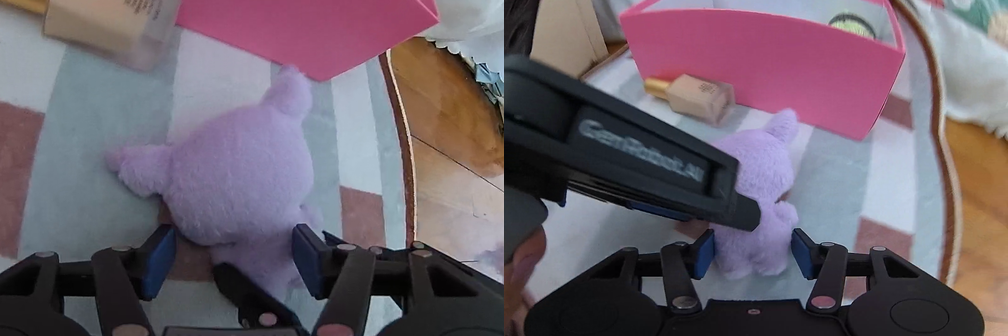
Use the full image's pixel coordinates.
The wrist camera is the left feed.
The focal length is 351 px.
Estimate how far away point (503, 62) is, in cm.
47.0
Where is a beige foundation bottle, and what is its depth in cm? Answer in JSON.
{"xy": [106, 13], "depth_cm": 14.7}
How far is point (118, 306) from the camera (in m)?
0.069
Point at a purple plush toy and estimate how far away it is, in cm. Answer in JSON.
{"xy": [237, 181], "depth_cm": 15.2}
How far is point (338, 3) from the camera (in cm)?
17.4
